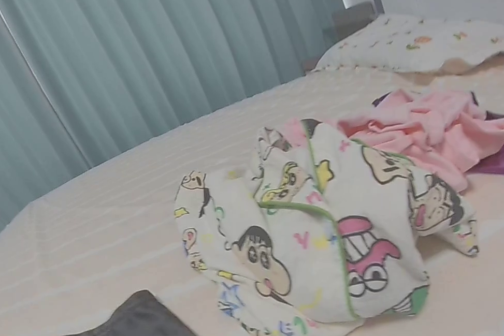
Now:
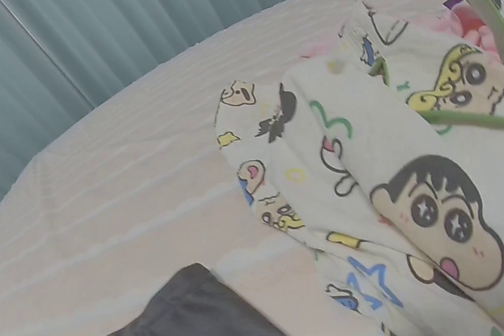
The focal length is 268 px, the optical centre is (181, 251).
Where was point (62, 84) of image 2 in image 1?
[64, 141]
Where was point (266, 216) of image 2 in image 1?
[193, 263]
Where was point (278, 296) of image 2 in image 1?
[192, 310]
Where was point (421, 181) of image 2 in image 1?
[250, 239]
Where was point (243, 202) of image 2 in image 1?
[183, 255]
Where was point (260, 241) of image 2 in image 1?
[188, 279]
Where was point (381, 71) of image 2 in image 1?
[262, 175]
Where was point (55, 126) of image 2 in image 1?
[52, 177]
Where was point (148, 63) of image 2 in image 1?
[143, 134]
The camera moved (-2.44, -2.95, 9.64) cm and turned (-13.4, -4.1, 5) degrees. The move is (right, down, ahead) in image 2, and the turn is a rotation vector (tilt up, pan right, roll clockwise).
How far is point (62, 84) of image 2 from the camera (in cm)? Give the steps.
In image 1: (64, 141)
Lens distortion: too large to triangulate
Estimated depth ≈ 125.2 cm
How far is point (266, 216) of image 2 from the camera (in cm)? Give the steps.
In image 1: (193, 263)
Lens distortion: small
With the camera's turn undone = (193, 263) rotated by (13.4, 4.1, -5) degrees = (211, 198)
Disparity in x = 211 − 266 = -55 px
Pixels from centre = 211 − 181 = 30 px
Depth = (focal length × move right − pixels from centre × move ahead) ÷ disparity = (268 × (-2.44) − 30 × 9.64) ÷ (-55) = (-653.92 − 289.2) ÷ (-55) = -943.12 ÷ (-55) = 17.1 cm
